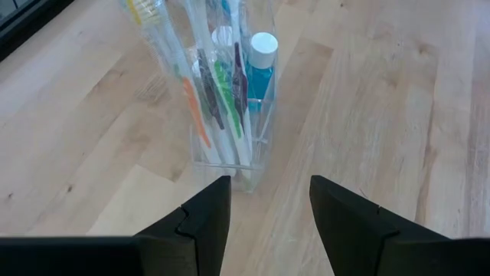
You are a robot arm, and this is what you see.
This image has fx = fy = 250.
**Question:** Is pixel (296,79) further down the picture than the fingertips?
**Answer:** No.

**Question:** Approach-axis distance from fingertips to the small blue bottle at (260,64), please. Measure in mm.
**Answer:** That'd be 120 mm.

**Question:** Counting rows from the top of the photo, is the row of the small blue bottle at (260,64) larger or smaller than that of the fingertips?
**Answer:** The row number is smaller for the small blue bottle at (260,64).

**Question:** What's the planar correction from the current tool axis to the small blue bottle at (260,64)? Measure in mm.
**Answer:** It's 1 mm right and 44 mm up in the gripper's frame.

